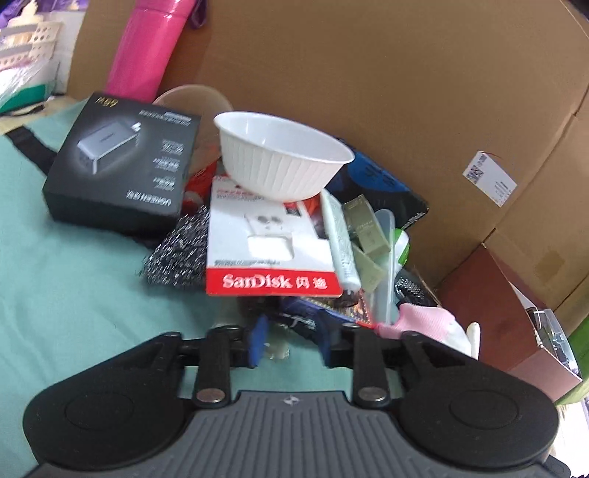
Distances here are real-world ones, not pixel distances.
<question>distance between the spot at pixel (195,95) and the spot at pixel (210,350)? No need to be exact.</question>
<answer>It comes to 23 centimetres.</answer>
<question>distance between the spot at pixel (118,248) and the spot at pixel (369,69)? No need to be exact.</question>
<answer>It comes to 28 centimetres.</answer>
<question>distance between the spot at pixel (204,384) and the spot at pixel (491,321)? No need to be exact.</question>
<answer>It comes to 31 centimetres.</answer>
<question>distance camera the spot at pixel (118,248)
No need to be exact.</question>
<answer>About 17 centimetres from the camera.</answer>
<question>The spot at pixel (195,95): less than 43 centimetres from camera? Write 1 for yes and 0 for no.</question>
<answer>1</answer>
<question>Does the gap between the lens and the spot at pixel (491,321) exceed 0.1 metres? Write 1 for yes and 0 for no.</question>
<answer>1</answer>
